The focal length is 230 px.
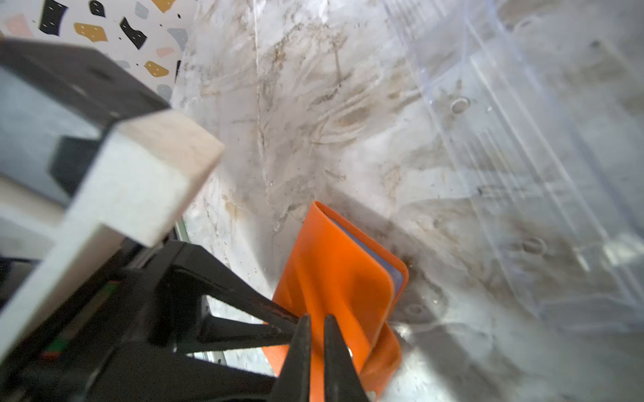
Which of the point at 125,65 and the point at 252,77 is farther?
the point at 125,65

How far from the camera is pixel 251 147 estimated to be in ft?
0.74

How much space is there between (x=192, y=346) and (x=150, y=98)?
12.9 centimetres

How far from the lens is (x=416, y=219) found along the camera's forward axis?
0.371 ft

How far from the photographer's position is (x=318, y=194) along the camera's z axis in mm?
159

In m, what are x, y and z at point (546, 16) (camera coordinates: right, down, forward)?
(0.089, -0.067, 0.088)

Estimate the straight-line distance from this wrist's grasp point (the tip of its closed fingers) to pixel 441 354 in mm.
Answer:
58

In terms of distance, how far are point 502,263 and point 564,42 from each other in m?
0.08

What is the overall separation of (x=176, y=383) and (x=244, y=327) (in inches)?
2.46

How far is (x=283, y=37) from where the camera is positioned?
0.21 meters

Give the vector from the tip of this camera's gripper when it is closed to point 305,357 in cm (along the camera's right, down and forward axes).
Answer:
(-0.3, -0.4, -2.4)

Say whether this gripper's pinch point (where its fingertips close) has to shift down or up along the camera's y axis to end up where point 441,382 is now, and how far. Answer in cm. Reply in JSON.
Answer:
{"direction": "down", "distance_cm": 2.4}

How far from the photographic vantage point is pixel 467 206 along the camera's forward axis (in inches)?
3.91

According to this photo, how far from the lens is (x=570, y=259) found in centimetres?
7.7

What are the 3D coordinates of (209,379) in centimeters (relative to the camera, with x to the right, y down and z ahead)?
(-4.1, 6.3, 8.4)

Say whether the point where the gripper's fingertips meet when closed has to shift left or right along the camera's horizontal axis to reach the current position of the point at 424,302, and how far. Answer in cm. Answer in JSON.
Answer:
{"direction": "right", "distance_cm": 5.1}

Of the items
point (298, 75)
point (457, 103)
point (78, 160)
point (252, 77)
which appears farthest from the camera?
point (252, 77)

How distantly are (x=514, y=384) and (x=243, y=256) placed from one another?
7.67 inches

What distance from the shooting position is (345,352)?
0.07 meters

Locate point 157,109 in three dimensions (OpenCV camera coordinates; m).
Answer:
(-0.045, -0.023, 0.063)

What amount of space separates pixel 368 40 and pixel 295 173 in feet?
0.32

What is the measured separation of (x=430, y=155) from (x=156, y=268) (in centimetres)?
14.3

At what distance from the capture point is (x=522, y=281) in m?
0.09

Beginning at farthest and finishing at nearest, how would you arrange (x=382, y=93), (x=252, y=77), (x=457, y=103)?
(x=252, y=77), (x=382, y=93), (x=457, y=103)

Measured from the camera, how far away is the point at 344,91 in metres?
0.15

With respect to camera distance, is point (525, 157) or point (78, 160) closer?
point (78, 160)
